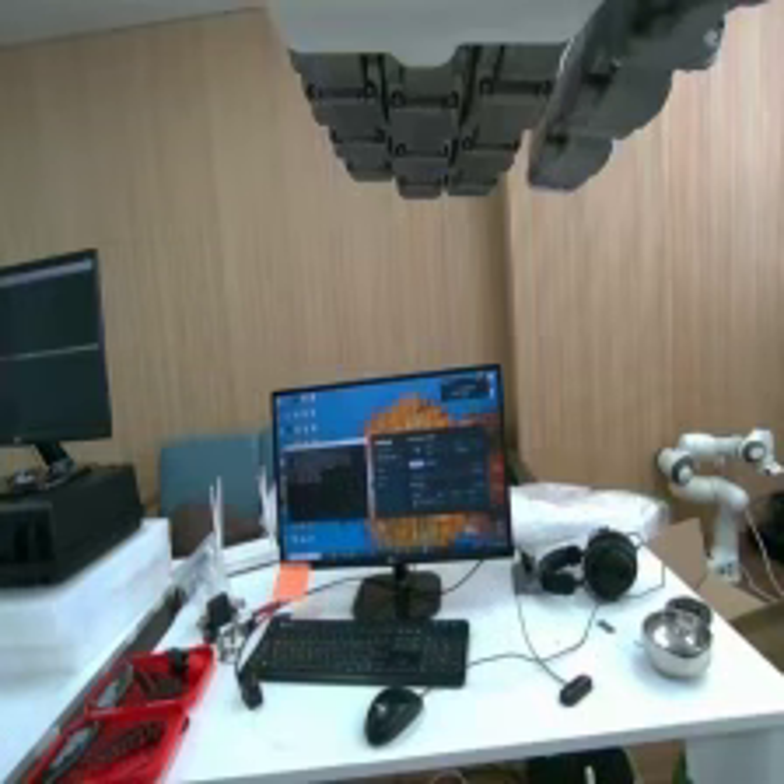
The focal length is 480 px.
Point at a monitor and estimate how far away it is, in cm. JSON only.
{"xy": [393, 474], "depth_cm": 110.0}
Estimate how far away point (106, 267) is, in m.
2.75
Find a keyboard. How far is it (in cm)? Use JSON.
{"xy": [358, 649], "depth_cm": 95.7}
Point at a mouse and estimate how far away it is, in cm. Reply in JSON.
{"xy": [393, 715], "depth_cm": 76.8}
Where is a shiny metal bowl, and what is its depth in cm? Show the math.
Position in the image: (677, 645)
Edge pixels: (645, 644), (708, 644)
Apparent size = 708 - 645 = 63 px
Actual size ≈ 10.7 cm
Depth = focal length · actual size / apparent size = 480 · 10.7 / 63 = 81.5 cm
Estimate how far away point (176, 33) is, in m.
2.67
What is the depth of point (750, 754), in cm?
73.6
